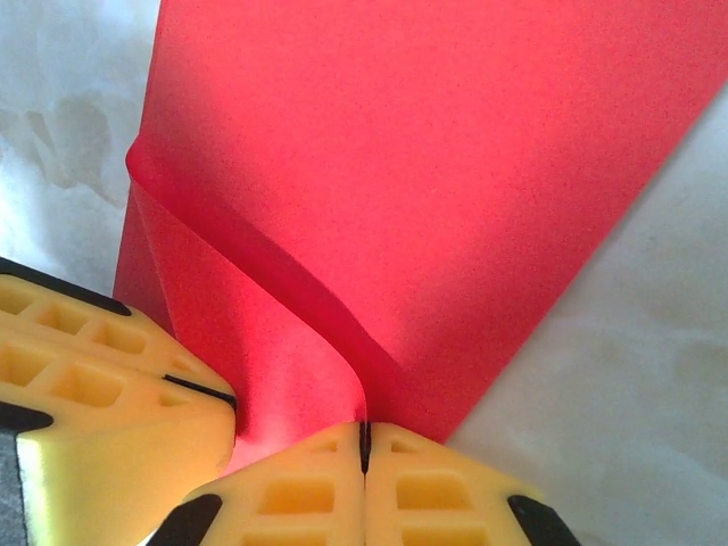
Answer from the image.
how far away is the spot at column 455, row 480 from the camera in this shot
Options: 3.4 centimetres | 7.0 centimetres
7.0 centimetres
